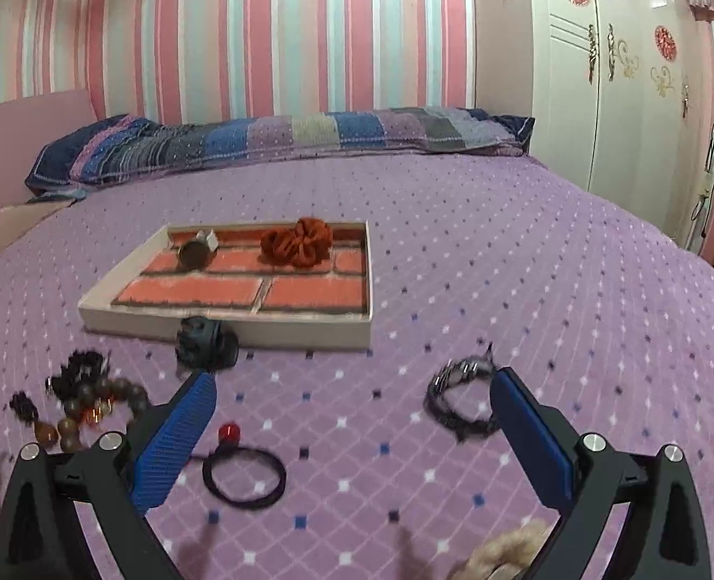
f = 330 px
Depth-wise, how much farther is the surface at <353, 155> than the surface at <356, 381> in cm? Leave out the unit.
84.4
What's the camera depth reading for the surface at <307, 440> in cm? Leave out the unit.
21.0
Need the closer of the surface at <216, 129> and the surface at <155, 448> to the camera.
surface at <155, 448>
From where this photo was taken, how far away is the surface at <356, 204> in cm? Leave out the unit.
64.4
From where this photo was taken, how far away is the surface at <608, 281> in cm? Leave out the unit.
38.1
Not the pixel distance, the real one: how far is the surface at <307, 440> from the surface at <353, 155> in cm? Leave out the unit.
106.5
